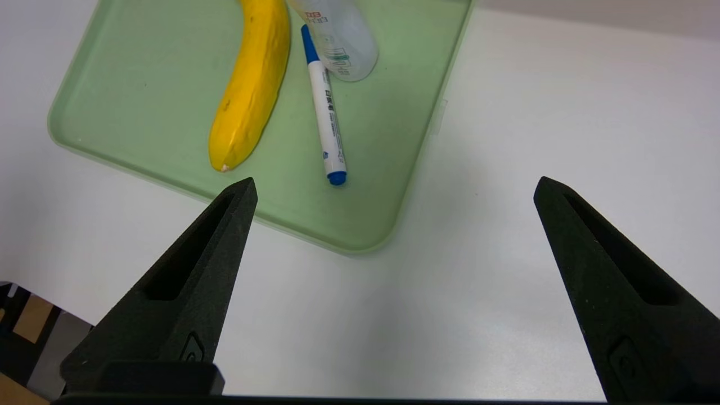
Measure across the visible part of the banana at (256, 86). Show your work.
Actual span ≈ 3.9 cm
Edge pixels: (229, 80), (277, 91)
Span in the image = √((277 − 229)² + (91 − 80)²) = 49 px
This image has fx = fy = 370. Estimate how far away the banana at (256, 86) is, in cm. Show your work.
Depth = focal length × actual span / span in the image = 370 × 3.9 / 49 = 29.4 cm
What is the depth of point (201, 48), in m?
0.356
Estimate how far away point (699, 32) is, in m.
0.259
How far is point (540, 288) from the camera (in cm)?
25.3
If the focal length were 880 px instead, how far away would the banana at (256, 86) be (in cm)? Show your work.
Depth = focal length × actual span / span in the image = 880 × 3.9 / 49 = 70.0 cm
